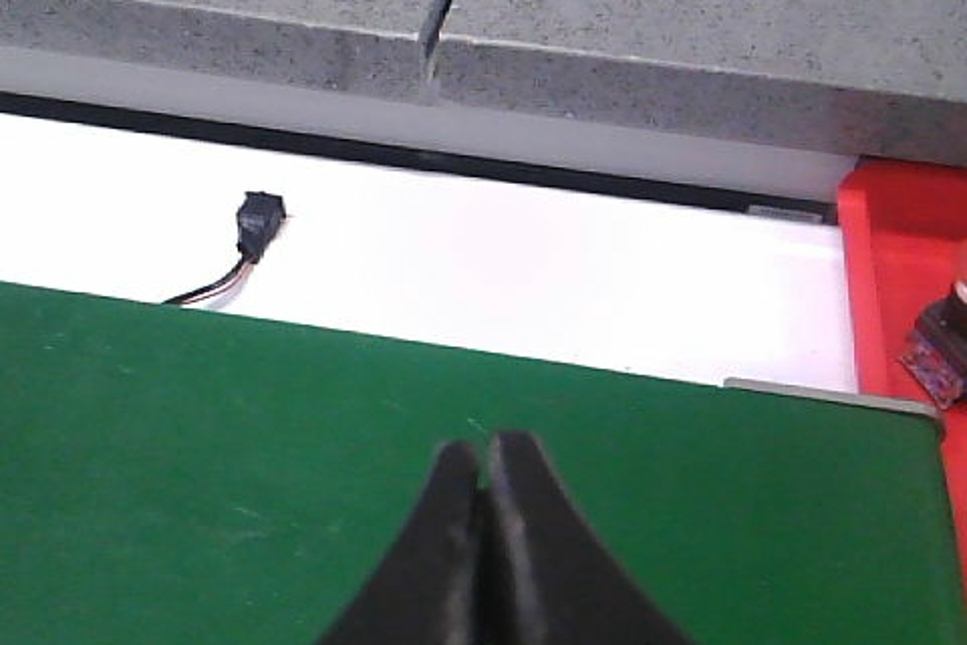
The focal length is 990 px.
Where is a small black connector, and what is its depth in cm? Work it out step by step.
Location: (262, 216)
Edge pixels: (242, 254), (271, 194)
Size in pixels = √((271 − 242)² + (254 − 194)²) = 67 px
Real size ≈ 3.6 cm
Depth = focal length × real size / size in pixels = 990 × 3.6 / 67 = 53.2 cm
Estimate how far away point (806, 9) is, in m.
0.506
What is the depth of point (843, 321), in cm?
48.4
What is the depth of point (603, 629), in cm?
7.5
